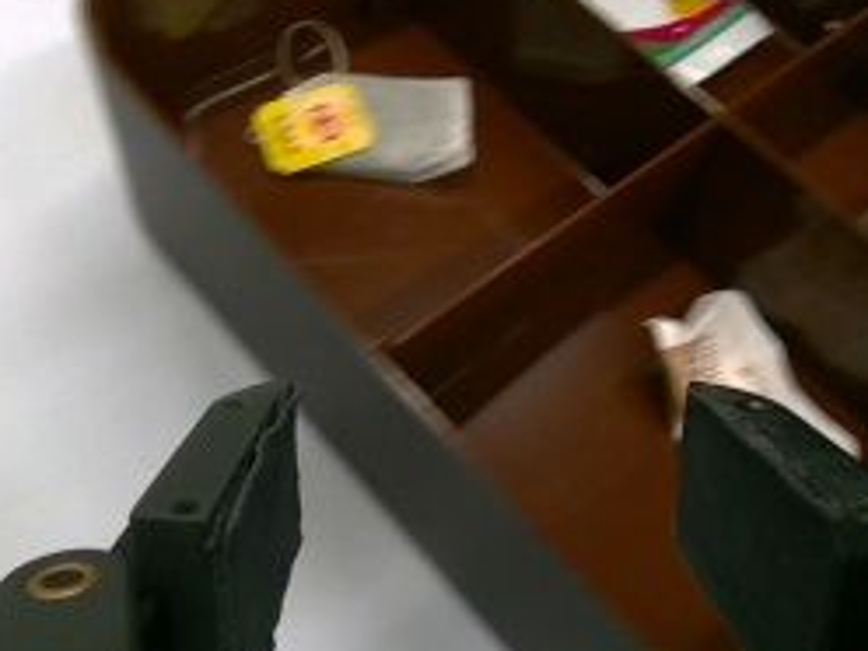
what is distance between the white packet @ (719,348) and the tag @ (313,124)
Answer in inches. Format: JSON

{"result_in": 5.3}

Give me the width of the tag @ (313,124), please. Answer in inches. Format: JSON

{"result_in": 1.3}

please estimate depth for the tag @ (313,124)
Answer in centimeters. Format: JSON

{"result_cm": 22.8}

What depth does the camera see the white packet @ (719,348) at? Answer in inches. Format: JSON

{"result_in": 8.4}

